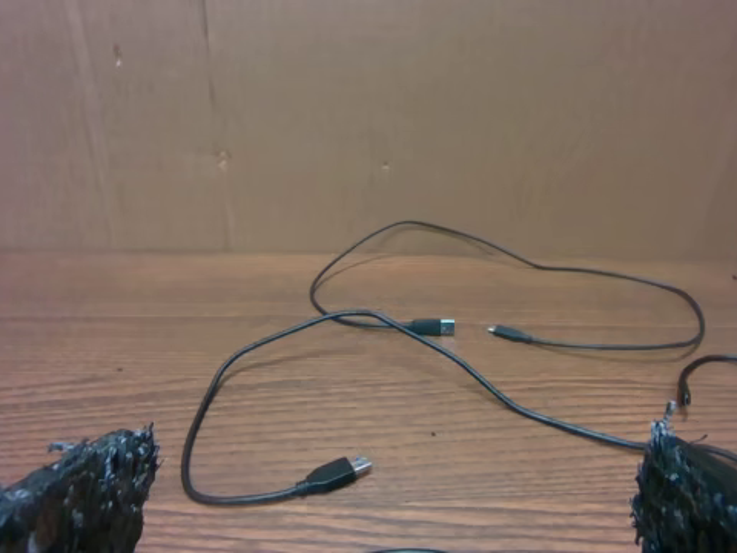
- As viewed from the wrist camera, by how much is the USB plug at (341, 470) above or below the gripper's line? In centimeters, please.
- down by 16.9 cm
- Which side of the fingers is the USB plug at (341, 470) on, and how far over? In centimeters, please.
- left by 3.8 cm
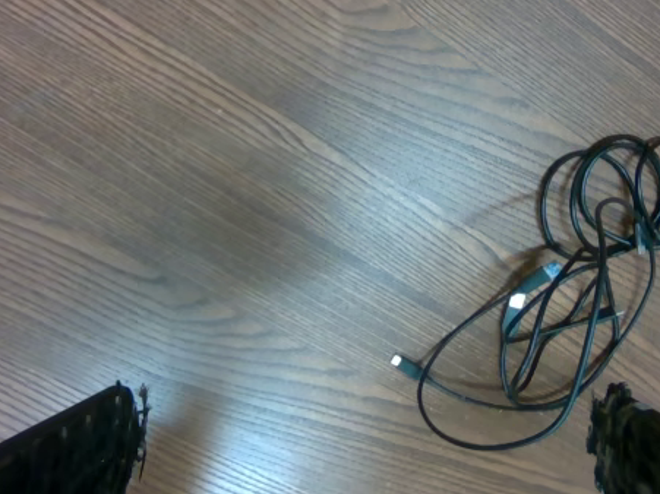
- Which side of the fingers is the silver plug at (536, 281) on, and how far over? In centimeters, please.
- right by 14.8 cm
